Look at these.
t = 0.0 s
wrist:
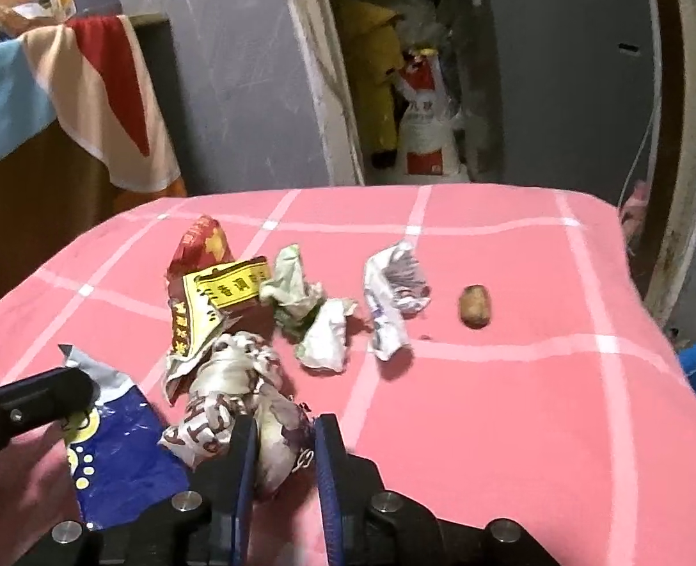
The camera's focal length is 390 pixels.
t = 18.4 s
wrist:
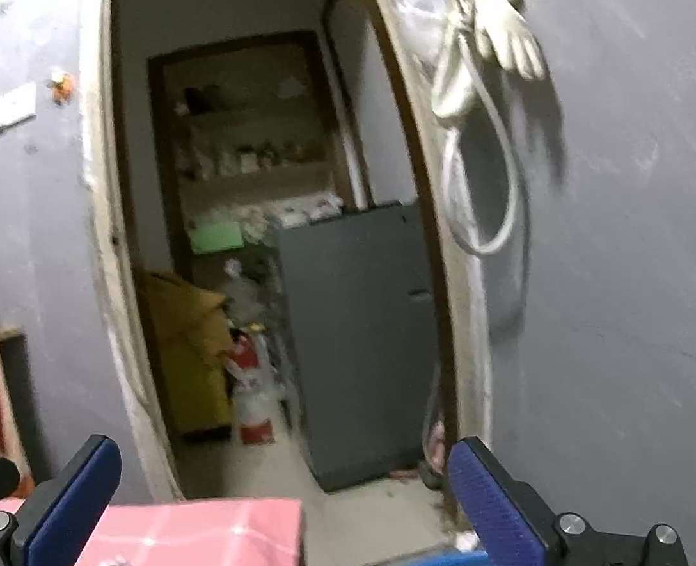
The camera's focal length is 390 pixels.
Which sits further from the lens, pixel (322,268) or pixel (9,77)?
Pixel (322,268), I'd say.
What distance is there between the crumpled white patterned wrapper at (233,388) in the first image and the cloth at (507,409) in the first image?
Looks like 4 inches.
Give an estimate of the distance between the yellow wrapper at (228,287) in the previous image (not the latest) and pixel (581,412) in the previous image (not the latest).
roughly 6 inches
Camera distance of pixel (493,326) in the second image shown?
Approximately 32 inches.
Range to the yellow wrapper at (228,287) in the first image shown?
Maybe 7 inches.
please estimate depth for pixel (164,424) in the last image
Around 29 inches.
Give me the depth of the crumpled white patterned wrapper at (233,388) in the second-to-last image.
It's about 5 inches away.
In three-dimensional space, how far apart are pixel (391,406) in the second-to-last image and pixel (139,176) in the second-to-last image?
It comes to 19 inches.
